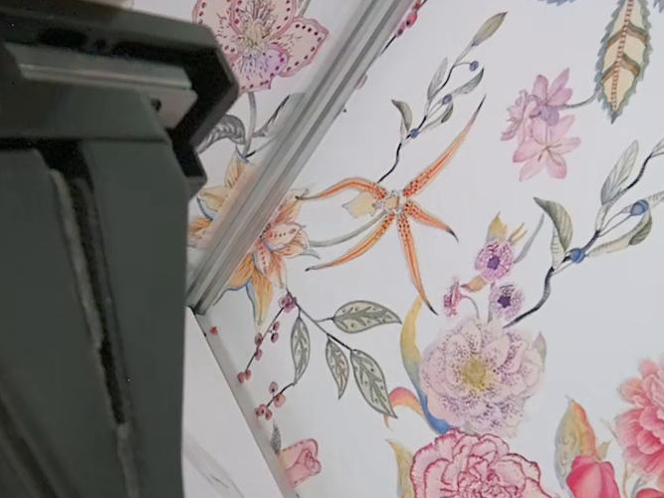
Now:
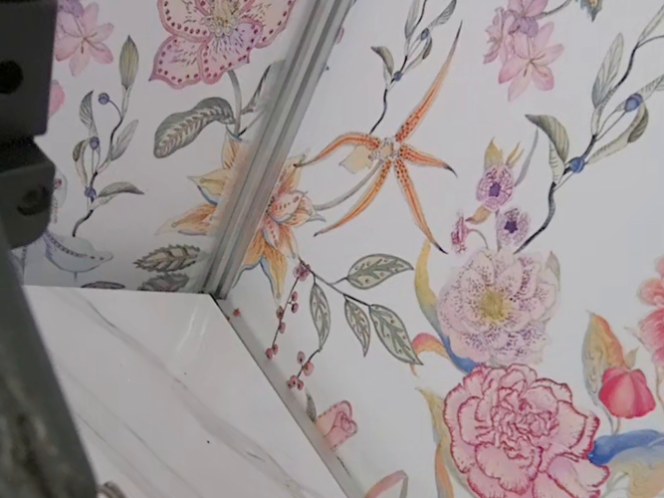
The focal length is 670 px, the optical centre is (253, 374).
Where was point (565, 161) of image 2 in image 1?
[566, 250]
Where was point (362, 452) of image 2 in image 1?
[322, 493]
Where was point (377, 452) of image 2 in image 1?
[338, 496]
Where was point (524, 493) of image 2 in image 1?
out of view
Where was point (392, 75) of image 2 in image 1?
[409, 131]
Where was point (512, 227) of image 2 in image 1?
[505, 302]
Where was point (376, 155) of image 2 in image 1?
[381, 205]
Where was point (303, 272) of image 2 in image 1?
[288, 304]
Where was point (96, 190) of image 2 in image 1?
hidden
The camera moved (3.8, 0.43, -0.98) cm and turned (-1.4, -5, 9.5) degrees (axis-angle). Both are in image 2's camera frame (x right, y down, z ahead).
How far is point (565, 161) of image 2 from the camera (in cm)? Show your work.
Same point in image 1: (566, 250)
Lens distortion: small, but non-square pixels can throw off triangulation
Depth ≈ 57.5 cm
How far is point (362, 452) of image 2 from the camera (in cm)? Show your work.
Same point in image 1: (322, 493)
Lens distortion: small, but non-square pixels can throw off triangulation
Depth ≈ 76.0 cm
